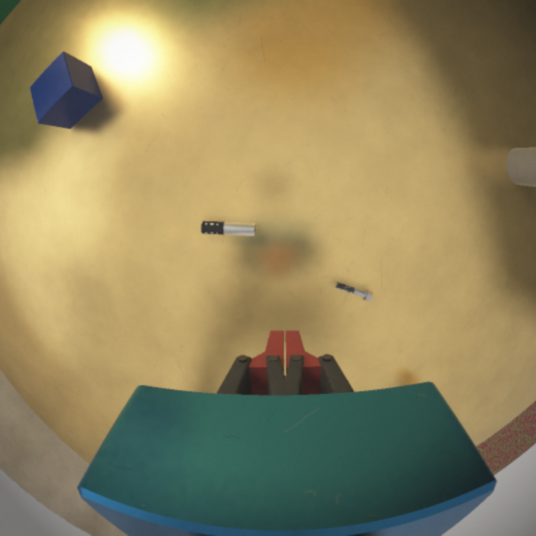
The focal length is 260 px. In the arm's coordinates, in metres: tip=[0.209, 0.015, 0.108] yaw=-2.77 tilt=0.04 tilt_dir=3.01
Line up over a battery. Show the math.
Battery: pixel (228, 228)
Going straight down, the gripper lands at: (281, 293)
Gap right in the image ≈ -0.042 m
Gap up in the image ≈ 0.061 m
Image right, in the arm's axes = (cos(yaw), sin(yaw)) = (cos(-2.77), sin(-2.77)) = (-0.932, -0.363)
Image up, in the arm's axes = (-sin(yaw), cos(yaw)) = (0.363, -0.932)
Move = gap right × image right + gap up × image up = -0.042 × (-0.932, -0.363) + 0.061 × (0.363, -0.932) = (0.061, -0.042) m
New position = tip + move = (0.209, 0.015) + (0.061, -0.042) = (0.270, -0.027) m
Length of the move = √(0.061² + (-0.042)²) = 0.074 m
Lined up before moving (within 0.02 m)? 0.074 ≥ 0.02, so no
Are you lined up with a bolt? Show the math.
Bolt: pixel (354, 291)
Going straight down, the gripper lands at: (281, 293)
Gap right in the image ≈ 0.065 m
Gap up in the image ≈ 0.004 m
Image right, in the arm's axes = (cos(yaw), sin(yaw)) = (cos(-2.77), sin(-2.77)) = (-0.932, -0.363)
Image up, in the arm's axes = (-sin(yaw), cos(yaw)) = (0.363, -0.932)
Move = gap right × image right + gap up × image up = 0.065 × (-0.932, -0.363) + 0.004 × (0.363, -0.932) = (-0.059, -0.027) m
New position = tip + move = (0.209, 0.015) + (-0.059, -0.027) = (0.150, -0.012) m
Length of the move = √((-0.059)² + (-0.027)²) = 0.065 m
Lined up (within 0.02 m)? 0.065 ≥ 0.02, so no
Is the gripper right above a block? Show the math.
Block: pixel (65, 92)
Going straight down, the gripper lands at: (281, 293)
Gap right in the image ≈ -0.174 m
Gap up in the image ≈ 0.190 m
Image right, in the arm's axes = (cos(yaw), sin(yaw)) = (cos(-2.77), sin(-2.77)) = (-0.932, -0.363)
Image up, in the arm's axes = (-sin(yaw), cos(yaw)) = (0.363, -0.932)
Move = gap right × image right + gap up × image up = -0.174 × (-0.932, -0.363) + 0.190 × (0.363, -0.932) = (0.231, -0.114) m
New position = tip + move = (0.209, 0.015) + (0.231, -0.114) = (0.440, -0.099) m
Length of the move = √(0.231² + (-0.114)²) = 0.258 m
Lined up (within 0.02 m)? 0.258 ≥ 0.02, so no
